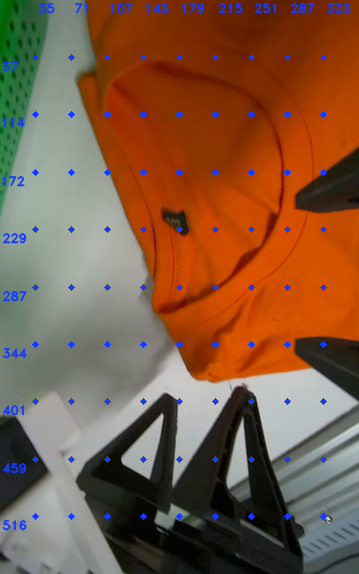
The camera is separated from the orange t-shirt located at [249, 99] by 165 millimeters.
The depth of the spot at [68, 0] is 159 millimeters.
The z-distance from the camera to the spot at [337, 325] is 225 millimeters.
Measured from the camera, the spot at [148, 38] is 155 millimeters away.
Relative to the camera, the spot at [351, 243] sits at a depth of 197 millimeters.
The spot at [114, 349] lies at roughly 259 millimeters from the camera.
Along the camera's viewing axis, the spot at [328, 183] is 79 millimeters out.
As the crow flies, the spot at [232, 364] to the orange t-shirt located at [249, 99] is 185 millimeters.
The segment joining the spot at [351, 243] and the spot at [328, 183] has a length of 136 millimeters.
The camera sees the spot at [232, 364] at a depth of 233 millimeters.
